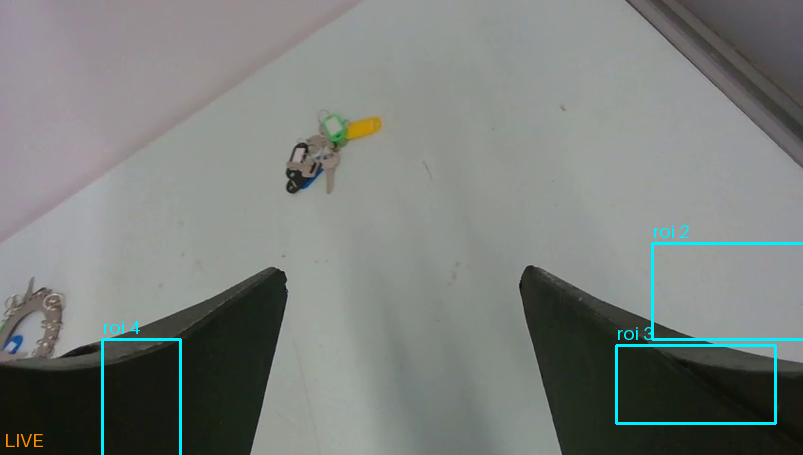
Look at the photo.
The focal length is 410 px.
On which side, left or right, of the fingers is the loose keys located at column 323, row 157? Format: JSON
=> {"result": "left"}
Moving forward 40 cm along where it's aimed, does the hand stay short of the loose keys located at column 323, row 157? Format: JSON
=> {"result": false}
